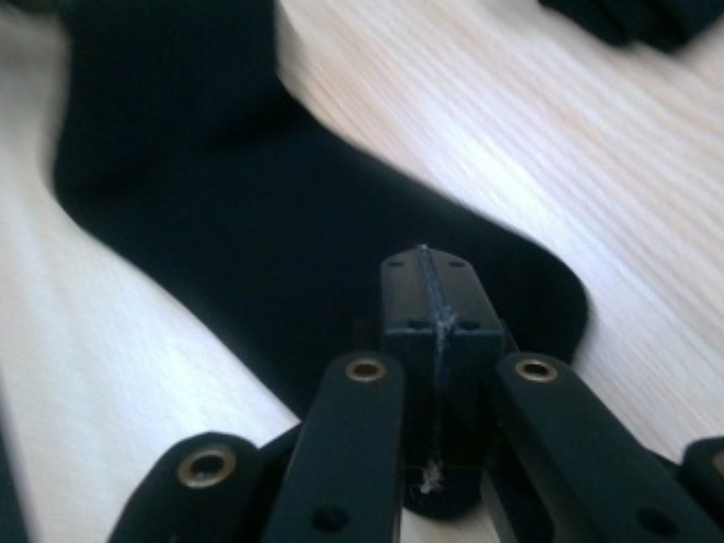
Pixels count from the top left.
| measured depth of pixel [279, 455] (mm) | 64 |
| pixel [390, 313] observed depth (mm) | 82 |
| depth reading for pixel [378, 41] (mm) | 193 |
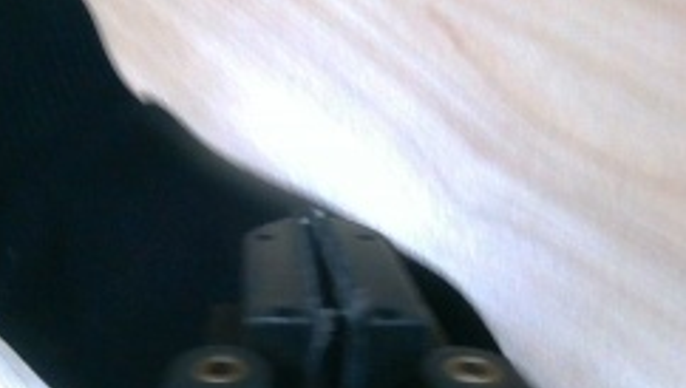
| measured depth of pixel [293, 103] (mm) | 187 |
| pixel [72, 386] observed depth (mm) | 141 |
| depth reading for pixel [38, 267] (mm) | 152 |
